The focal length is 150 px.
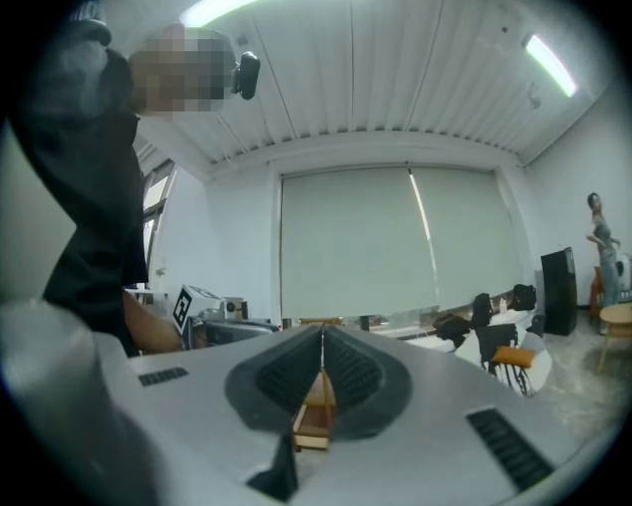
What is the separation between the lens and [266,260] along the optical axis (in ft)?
4.969

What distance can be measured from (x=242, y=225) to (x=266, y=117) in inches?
49.49

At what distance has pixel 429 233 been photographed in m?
1.465

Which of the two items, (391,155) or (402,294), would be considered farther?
(391,155)

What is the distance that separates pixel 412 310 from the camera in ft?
4.453

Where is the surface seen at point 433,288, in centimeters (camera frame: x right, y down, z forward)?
(126.6, 39.0, 135.0)

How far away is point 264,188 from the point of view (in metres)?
1.705

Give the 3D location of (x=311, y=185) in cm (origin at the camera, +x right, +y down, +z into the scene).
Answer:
(-6.2, -86.0, 182.2)

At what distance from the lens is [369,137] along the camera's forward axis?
1516 mm

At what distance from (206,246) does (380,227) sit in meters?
2.139

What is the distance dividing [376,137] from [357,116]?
342 mm

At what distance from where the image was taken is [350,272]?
1.538m

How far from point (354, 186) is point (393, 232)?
0.731 meters

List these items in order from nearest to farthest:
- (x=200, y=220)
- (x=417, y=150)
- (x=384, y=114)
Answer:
(x=384, y=114)
(x=417, y=150)
(x=200, y=220)

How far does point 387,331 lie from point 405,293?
502 millimetres

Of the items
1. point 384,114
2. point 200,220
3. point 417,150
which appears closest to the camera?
point 384,114

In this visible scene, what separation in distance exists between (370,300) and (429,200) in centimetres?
142.5

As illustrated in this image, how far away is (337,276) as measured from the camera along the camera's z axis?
1553mm

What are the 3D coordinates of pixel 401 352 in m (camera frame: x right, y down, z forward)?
(0.042, 0.051, 0.061)

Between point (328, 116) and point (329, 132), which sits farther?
point (329, 132)

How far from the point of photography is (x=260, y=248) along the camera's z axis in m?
1.554

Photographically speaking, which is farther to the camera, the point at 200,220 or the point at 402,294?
the point at 200,220

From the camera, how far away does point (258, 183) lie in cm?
174.0
